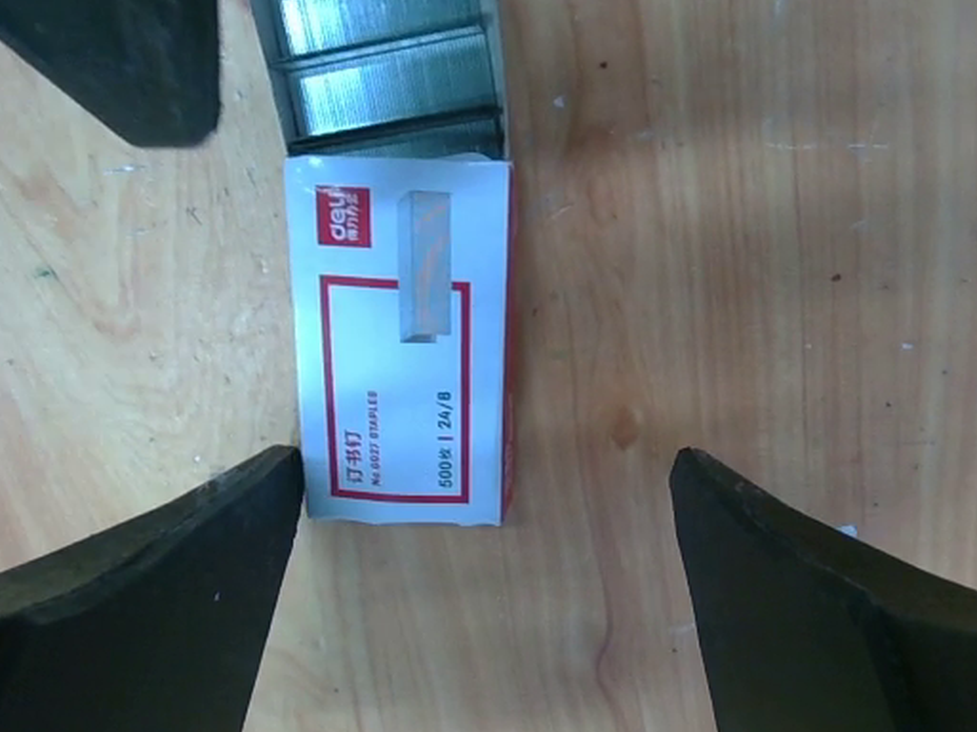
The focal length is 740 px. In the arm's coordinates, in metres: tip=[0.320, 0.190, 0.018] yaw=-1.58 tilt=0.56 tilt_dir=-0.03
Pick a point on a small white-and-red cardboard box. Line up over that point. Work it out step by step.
Small white-and-red cardboard box: pixel (397, 239)
Where the gripper would land: (484, 466)
Gap right in the image ≈ -0.014 m
Gap up in the image ≈ 0.046 m
Image right, in the arm's axes = (cos(yaw), sin(yaw)) = (cos(-1.58), sin(-1.58)) = (-0.009, -1.000)
Image up, in the arm's axes = (-sin(yaw), cos(yaw)) = (1.000, -0.009)
Move = gap right × image right + gap up × image up = -0.014 × (-0.009, -1.000) + 0.046 × (1.000, -0.009) = (0.046, 0.014) m
New position = tip + move = (0.320, 0.190) + (0.046, 0.014) = (0.366, 0.204) m
Distance to move = √(0.046² + 0.014²) = 0.048 m
Lined up already (within 0.02 m)? 0.048 ≥ 0.02, so no
